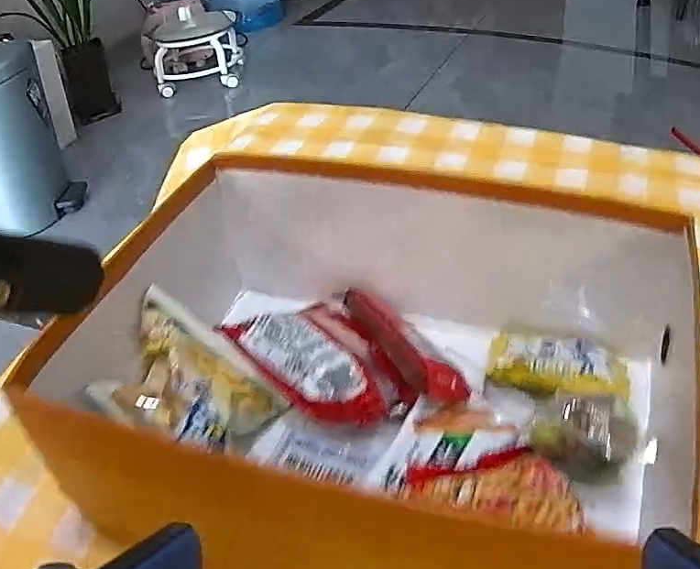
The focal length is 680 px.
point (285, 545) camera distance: 10.5 inches
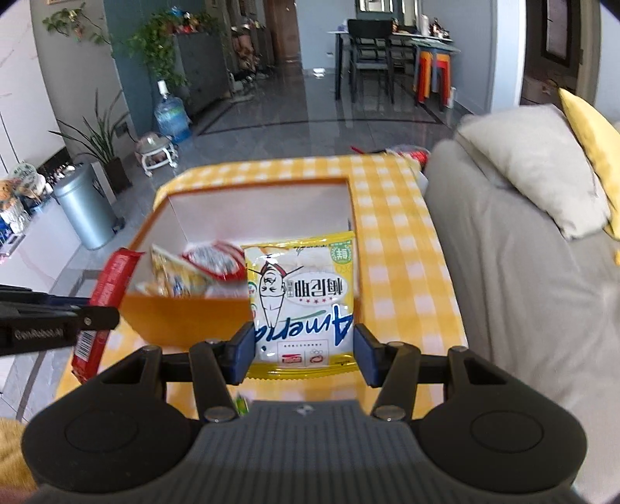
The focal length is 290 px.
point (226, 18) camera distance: 126.6 inches
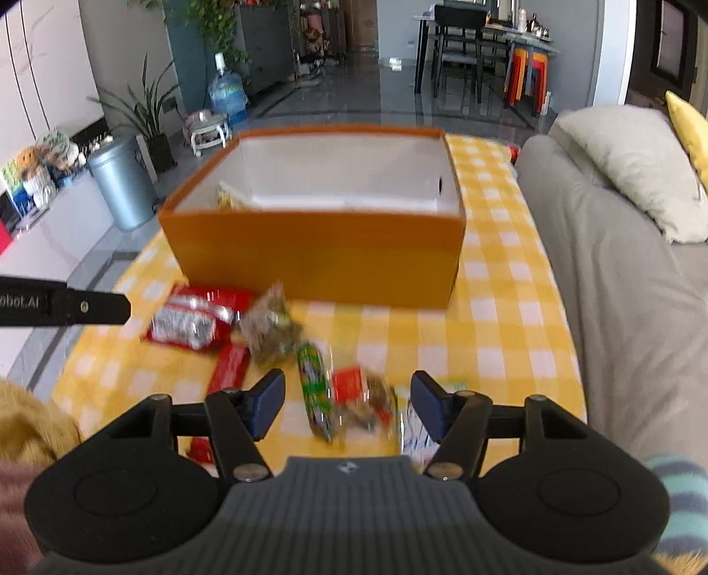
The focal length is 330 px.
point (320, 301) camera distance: 13.6 inches
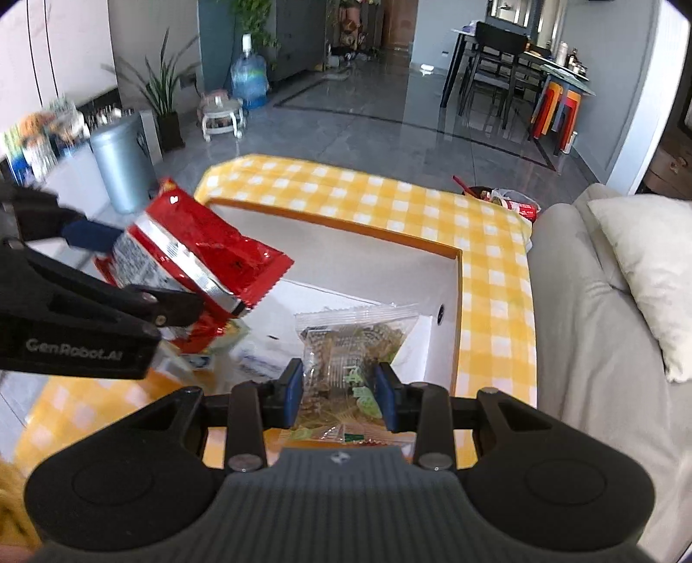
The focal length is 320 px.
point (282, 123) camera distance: 73.2 inches
